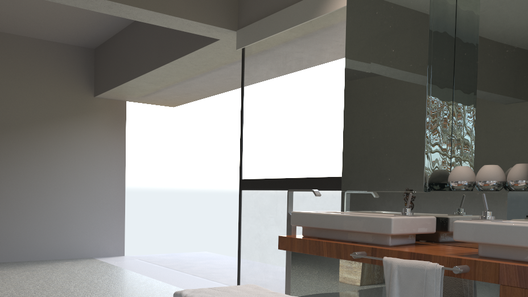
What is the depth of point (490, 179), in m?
2.453
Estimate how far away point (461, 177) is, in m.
2.580
